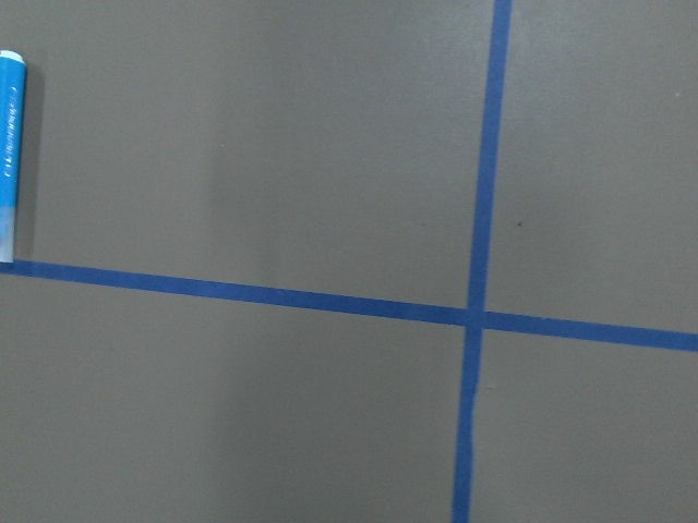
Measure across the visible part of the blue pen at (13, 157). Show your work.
Physical size ≈ 13.4 cm
Endpoints: (13, 52), (13, 260)
Size in the image = 260 − 52 = 208 px
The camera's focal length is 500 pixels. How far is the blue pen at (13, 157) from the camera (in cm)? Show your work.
Distance = focal length × physical size / size in the image = 500 × 13.4 / 208 = 32.2 cm
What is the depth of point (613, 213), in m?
0.286
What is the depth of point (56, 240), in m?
0.323
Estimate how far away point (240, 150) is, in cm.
31.2
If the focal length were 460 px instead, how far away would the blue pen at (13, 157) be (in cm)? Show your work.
Distance = focal length × physical size / size in the image = 460 × 13.4 / 208 = 29.6 cm
